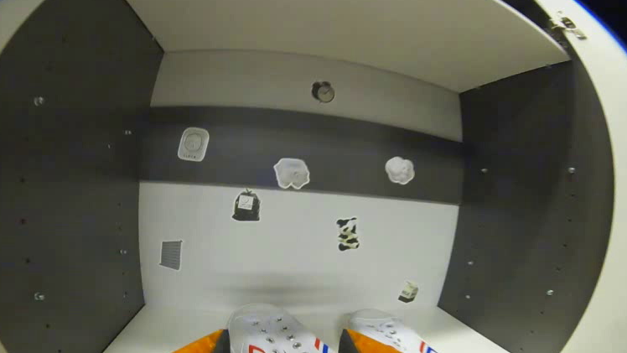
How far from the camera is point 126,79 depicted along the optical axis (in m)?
0.234

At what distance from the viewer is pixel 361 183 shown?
1.181 ft

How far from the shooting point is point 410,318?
1.144 feet

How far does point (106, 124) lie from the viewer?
0.211 metres

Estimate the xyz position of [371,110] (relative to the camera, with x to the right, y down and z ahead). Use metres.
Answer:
(0.084, -0.109, 0.370)

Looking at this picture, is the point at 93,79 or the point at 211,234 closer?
the point at 93,79

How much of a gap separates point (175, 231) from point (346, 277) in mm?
246

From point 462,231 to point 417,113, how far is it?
22.2 centimetres

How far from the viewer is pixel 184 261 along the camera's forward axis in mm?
304

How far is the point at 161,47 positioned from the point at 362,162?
0.346 meters

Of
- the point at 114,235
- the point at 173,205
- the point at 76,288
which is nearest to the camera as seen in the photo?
the point at 76,288

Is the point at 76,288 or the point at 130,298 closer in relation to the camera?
the point at 76,288

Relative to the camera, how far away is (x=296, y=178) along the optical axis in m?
0.340

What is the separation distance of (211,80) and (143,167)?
158 mm

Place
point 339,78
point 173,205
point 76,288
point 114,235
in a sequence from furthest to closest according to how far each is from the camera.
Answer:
point 339,78, point 173,205, point 114,235, point 76,288

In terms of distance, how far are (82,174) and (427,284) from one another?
50.3 centimetres

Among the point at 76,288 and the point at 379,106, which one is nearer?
the point at 76,288

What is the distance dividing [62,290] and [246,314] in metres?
0.214

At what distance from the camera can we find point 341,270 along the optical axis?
35.0 cm

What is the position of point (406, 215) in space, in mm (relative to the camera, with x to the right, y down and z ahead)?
(136, 59, 371)

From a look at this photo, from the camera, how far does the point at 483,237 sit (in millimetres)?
334

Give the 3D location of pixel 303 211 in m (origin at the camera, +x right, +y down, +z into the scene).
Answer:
(-0.012, 0.051, 0.340)

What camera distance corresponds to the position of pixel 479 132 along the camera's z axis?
0.368 meters
